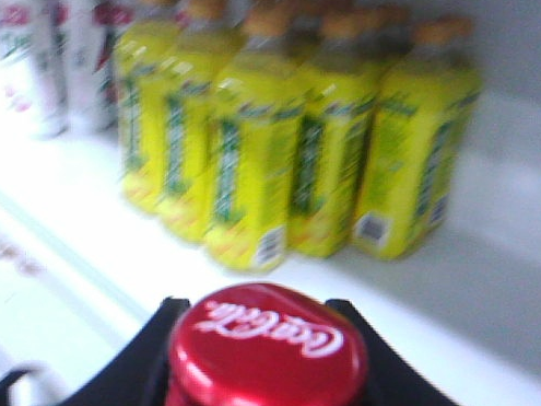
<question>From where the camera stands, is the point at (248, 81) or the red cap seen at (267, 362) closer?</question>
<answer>the red cap seen at (267, 362)</answer>
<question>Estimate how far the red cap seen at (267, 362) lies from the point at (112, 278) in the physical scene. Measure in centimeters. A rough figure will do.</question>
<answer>approximately 41 centimeters</answer>
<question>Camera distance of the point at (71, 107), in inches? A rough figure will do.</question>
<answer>approximately 25 inches</answer>
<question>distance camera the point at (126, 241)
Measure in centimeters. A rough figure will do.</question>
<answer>approximately 49 centimeters</answer>
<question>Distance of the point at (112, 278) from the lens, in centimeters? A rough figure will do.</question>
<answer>approximately 45 centimeters</answer>
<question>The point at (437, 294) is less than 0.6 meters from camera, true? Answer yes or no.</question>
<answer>yes</answer>
